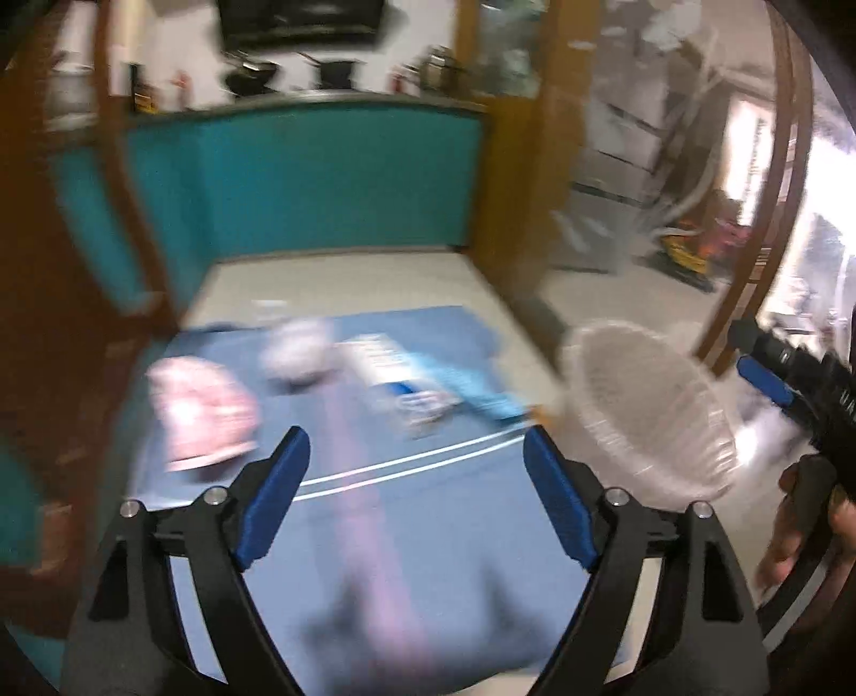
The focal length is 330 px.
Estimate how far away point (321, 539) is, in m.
0.211
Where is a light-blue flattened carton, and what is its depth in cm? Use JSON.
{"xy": [473, 385], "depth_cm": 31.5}
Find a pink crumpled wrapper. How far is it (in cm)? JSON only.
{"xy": [200, 412], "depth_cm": 25.7}
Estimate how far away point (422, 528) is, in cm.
22.6
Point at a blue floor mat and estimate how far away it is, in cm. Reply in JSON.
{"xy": [428, 535], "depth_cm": 22.1}
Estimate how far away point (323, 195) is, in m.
1.327
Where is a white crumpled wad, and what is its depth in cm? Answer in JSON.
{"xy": [297, 350], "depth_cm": 31.7}
